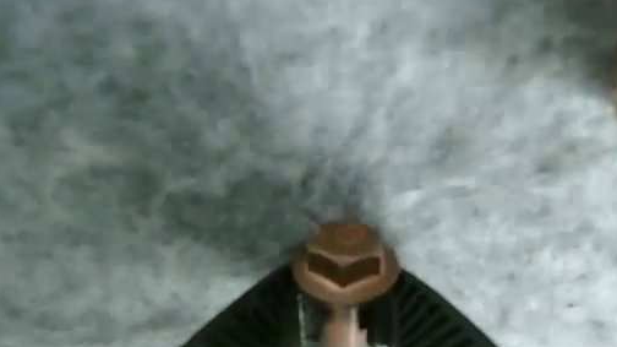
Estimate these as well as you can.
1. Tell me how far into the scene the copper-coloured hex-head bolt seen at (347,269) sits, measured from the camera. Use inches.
Approximately 4.0 inches.
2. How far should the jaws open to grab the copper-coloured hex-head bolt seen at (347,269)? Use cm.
Something like 1.7 centimetres.
